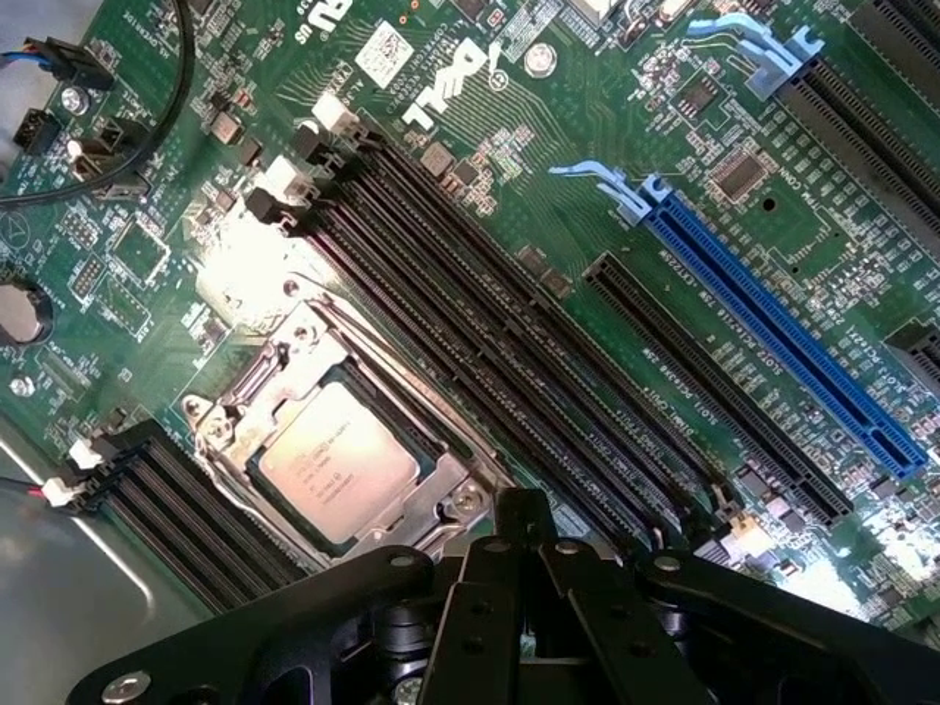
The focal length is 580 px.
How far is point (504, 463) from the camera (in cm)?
17.0
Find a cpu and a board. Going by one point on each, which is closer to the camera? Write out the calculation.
Cpu: pixel (348, 458), depth ≈ 17.4 cm
Board: pixel (485, 88), depth ≈ 15.0 cm
Comparison: 15.0 < 17.4
Closer to the camera: board
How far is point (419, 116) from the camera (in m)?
0.155
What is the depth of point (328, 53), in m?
0.156
